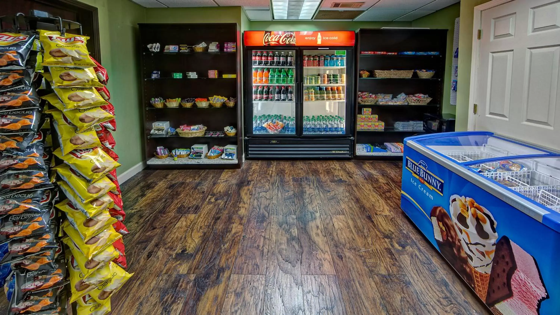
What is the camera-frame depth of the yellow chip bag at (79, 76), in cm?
180.4
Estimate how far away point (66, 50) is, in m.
1.77
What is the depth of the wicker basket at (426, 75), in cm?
592.6
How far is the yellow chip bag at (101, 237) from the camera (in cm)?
192.8
